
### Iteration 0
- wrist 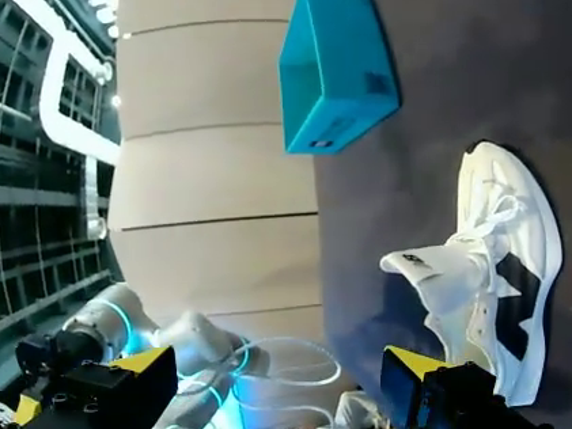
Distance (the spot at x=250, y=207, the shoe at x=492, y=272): 1.61 m

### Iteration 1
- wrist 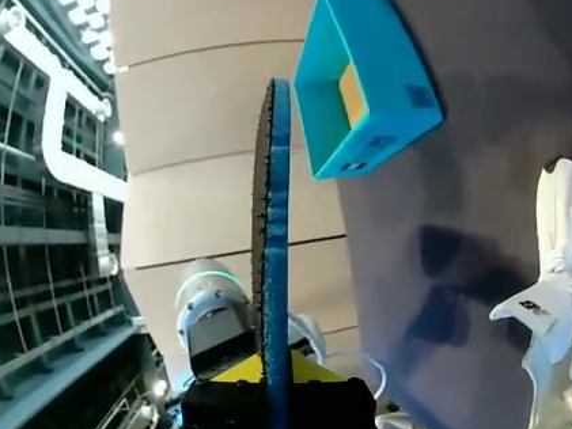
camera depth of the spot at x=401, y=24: 0.42 m

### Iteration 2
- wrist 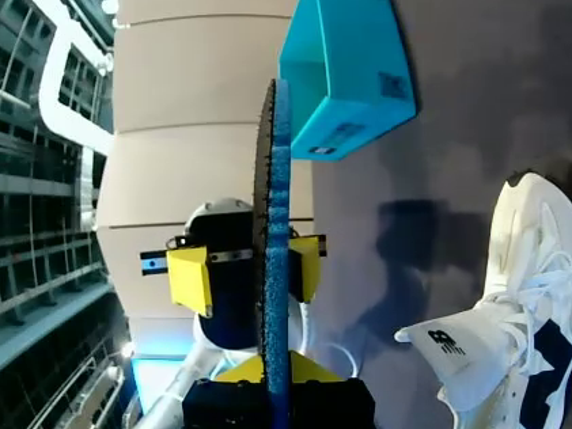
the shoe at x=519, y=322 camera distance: 0.13 m
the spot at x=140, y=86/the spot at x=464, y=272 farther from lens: the spot at x=140, y=86
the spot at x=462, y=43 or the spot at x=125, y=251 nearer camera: the spot at x=462, y=43
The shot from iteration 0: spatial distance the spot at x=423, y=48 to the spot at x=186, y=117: 1.78 m
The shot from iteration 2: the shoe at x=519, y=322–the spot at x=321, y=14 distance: 0.45 m

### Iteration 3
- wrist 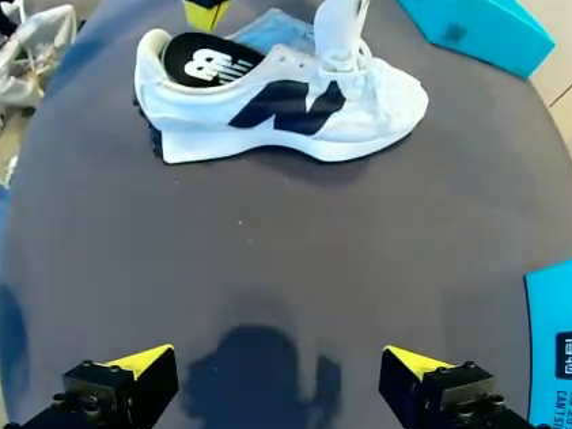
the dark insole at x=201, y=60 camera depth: 0.20 m
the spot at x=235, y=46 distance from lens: 0.22 m
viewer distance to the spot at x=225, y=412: 0.19 m
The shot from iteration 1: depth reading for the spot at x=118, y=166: 5.98 m

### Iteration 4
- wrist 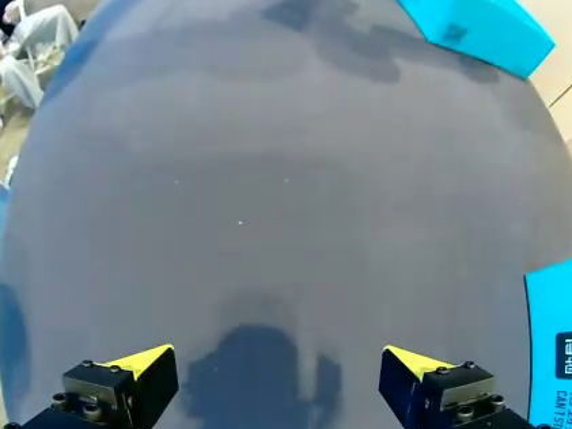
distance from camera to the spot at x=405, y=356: 0.10 m
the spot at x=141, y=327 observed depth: 0.21 m
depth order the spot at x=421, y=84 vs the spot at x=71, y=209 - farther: the spot at x=421, y=84

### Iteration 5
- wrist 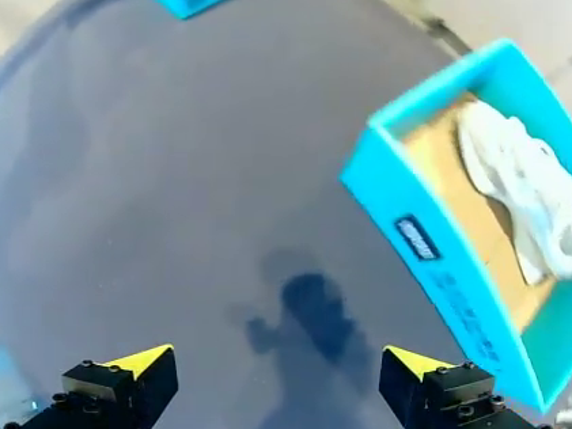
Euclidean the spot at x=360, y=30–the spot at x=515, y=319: 0.52 m
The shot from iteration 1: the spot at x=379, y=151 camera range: 0.54 m
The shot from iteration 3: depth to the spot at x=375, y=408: 0.20 m
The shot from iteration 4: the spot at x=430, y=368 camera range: 0.09 m
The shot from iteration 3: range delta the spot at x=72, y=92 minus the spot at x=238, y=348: 0.09 m
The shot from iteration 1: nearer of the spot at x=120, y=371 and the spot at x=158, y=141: the spot at x=158, y=141
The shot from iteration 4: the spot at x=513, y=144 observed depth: 0.34 m
